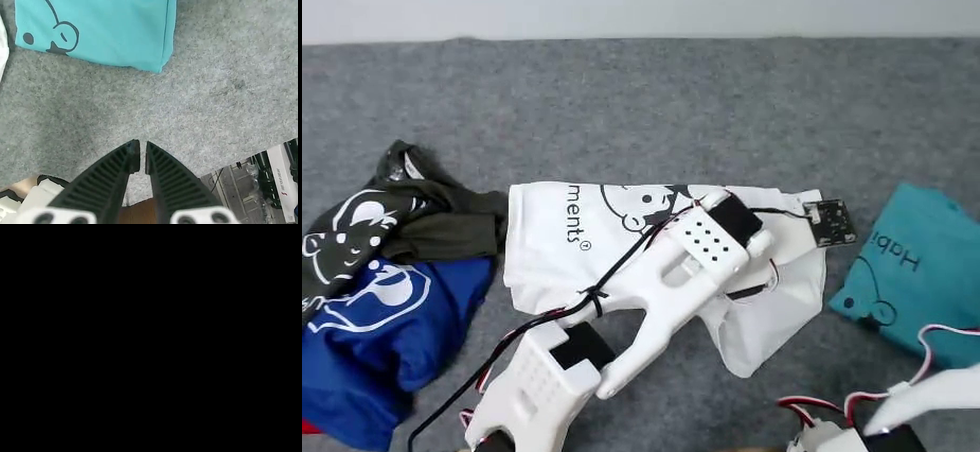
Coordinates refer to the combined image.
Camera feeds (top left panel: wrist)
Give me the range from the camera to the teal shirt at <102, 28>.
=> Around 0.201 m.
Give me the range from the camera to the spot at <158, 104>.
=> Around 0.252 m.
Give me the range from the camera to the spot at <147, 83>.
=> Around 0.243 m.
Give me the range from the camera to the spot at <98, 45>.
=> Around 0.205 m.
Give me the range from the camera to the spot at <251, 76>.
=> Around 0.257 m.
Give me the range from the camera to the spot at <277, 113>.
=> Around 0.276 m.
